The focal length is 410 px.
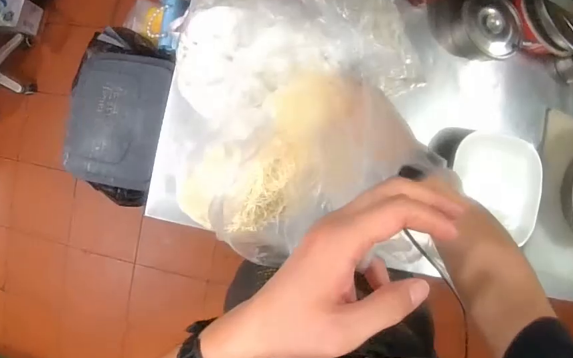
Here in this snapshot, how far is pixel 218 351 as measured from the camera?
258 millimetres

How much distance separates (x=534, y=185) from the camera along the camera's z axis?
2.294ft

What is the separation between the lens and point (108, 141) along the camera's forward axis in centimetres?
99.6

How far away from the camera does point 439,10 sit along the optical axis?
0.84 meters

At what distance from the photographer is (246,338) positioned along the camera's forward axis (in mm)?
243

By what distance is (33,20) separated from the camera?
4.453ft

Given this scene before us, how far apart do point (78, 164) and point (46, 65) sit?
2.499ft

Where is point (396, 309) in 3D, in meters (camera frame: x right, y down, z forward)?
(0.061, 0.069, 0.211)

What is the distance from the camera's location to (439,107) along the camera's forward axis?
29.93 inches

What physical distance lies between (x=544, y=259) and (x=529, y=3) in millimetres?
558

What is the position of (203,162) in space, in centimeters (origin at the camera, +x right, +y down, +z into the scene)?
(-13.4, -2.7, 65.7)

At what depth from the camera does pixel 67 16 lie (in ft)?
4.78

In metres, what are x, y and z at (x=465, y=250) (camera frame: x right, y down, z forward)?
(0.204, 0.076, 0.427)

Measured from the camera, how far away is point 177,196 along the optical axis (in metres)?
0.69
